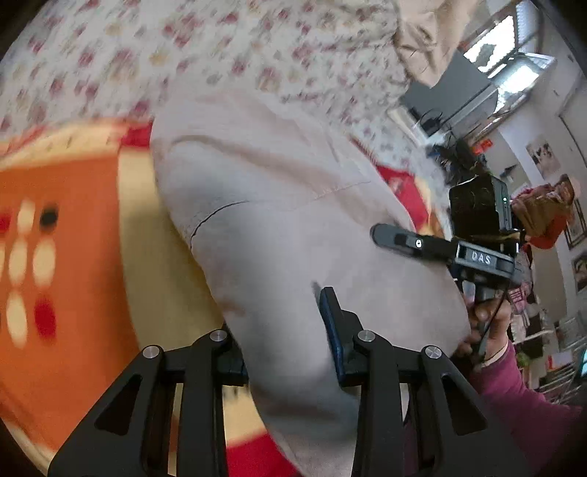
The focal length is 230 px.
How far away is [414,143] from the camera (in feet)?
1.854

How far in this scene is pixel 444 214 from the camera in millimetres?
450

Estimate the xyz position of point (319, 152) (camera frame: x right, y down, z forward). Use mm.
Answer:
(26, -79, 190)

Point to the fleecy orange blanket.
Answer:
[73, 205]

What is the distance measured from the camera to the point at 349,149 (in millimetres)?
214

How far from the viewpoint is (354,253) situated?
0.153 meters

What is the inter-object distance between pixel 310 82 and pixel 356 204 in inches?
14.54

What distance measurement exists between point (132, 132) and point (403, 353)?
1.224 ft

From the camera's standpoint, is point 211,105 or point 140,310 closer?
point 140,310

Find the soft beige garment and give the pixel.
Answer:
(286,235)

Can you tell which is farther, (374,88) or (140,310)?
(374,88)

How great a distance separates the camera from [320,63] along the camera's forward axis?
38.1 centimetres

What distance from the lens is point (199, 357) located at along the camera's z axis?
0.218ft

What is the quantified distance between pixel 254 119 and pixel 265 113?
0.014 meters

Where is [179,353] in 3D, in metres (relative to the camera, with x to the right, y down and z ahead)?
(-0.042, 0.043, 0.072)

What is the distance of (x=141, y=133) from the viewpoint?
0.804 feet

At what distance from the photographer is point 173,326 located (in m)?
0.151

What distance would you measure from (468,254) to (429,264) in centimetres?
4.0

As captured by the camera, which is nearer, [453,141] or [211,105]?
[211,105]
